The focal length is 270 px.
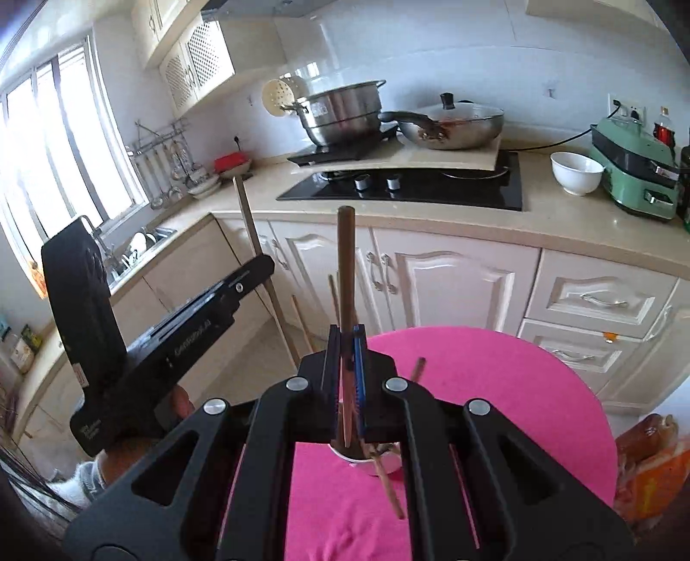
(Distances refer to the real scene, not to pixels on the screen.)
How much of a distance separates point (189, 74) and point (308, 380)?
5.127 ft

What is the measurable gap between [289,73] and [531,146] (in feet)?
3.717

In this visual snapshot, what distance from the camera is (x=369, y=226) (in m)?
0.652

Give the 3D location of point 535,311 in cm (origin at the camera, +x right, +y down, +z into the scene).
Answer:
(45.8, 11.2, 52.0)

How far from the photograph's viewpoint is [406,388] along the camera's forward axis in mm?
77

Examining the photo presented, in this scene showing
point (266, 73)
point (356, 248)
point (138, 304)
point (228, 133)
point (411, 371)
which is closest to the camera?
point (411, 371)

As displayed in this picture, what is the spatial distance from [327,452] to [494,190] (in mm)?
638

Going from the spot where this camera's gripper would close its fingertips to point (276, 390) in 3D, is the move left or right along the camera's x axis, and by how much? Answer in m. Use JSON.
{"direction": "left", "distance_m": 0.023}

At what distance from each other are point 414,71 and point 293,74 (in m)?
0.607

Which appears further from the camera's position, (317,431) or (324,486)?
(324,486)

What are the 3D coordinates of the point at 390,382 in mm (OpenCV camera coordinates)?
(14, 38, 80)

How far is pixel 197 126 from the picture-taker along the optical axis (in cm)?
134.5

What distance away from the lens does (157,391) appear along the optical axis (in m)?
0.084

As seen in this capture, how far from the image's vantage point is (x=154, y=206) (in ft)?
4.078

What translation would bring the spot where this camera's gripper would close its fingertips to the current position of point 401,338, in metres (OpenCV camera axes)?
(0.089, 0.086, 0.298)

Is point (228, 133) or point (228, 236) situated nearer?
point (228, 236)

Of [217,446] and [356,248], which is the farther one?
[356,248]

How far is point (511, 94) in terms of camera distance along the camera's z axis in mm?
649

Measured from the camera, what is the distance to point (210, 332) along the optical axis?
4.23 inches

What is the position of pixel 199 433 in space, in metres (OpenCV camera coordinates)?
(-0.040, 0.046, 0.054)

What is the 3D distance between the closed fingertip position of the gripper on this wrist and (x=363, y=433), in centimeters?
6.4

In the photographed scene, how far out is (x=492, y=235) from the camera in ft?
1.549

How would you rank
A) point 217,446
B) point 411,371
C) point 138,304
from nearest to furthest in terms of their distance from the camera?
point 217,446
point 411,371
point 138,304

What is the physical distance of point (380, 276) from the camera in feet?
2.467

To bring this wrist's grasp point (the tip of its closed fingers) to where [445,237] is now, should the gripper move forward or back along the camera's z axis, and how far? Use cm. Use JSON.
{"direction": "forward", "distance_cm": 42.2}

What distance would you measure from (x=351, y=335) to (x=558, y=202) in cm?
62.1

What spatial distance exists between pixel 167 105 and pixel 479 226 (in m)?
1.780
